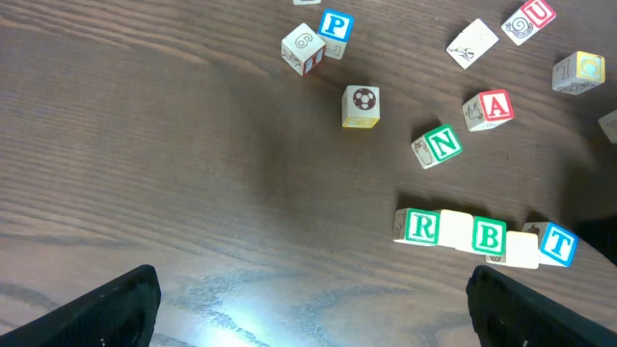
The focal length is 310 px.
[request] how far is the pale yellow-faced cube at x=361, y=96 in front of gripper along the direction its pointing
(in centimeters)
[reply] That'd be 21.4 cm.
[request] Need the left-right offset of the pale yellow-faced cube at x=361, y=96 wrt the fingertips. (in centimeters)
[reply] That's 4.6 cm right.
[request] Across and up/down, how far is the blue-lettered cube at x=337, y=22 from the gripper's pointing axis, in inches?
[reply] It's 1.0 in right and 2.8 in up.
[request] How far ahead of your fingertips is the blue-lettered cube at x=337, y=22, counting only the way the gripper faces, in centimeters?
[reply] 25.8 cm along the approach axis.
